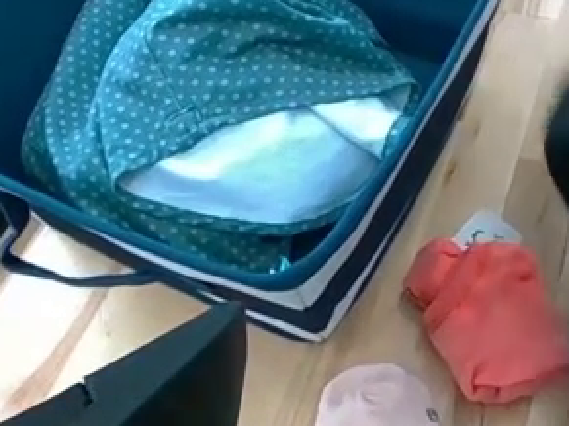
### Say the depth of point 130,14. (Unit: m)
0.446 m.

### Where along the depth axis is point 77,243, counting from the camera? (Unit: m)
0.449 m.

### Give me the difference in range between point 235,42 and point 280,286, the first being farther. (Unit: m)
0.102 m.

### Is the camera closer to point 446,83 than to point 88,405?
No.

